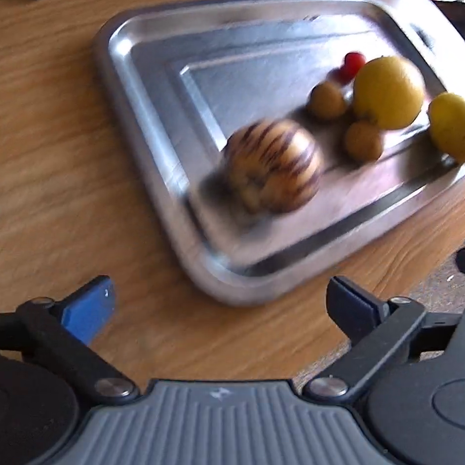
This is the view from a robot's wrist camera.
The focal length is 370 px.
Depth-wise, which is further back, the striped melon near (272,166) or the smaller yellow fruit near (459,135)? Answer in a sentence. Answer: As for the striped melon near (272,166) and the smaller yellow fruit near (459,135), the farther away is the smaller yellow fruit.
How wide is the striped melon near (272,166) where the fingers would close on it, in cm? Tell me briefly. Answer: In reality, the striped melon near (272,166) is 5.0cm wide.
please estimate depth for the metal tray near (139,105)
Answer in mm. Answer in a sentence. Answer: In camera coordinates, the metal tray near (139,105) has a depth of 205mm.
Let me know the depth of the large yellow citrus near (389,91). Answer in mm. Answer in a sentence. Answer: Relative to the camera, the large yellow citrus near (389,91) sits at a depth of 221mm.
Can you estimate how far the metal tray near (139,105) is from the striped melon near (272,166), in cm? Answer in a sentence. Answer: From the striped melon near (272,166) to the metal tray near (139,105) it is 8.7cm.
